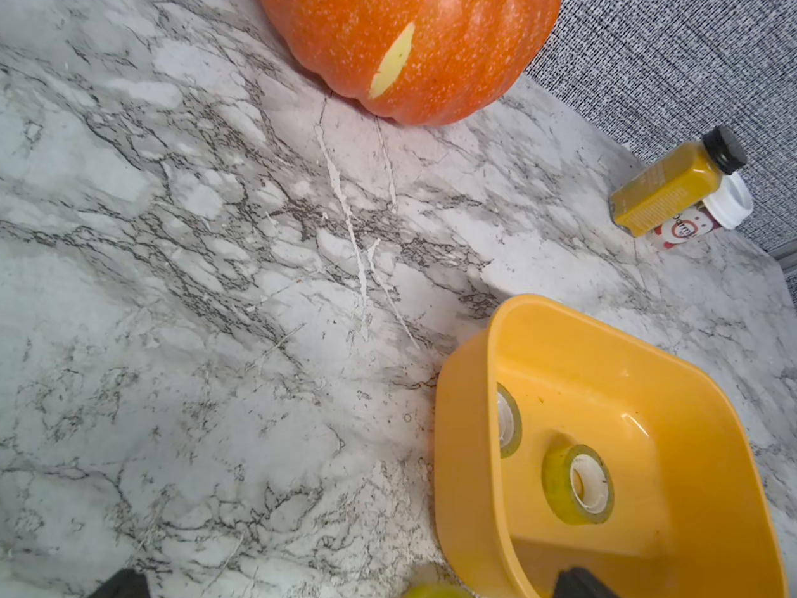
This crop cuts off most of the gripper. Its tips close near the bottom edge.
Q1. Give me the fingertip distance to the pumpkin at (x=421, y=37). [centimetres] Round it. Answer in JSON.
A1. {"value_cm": 27}

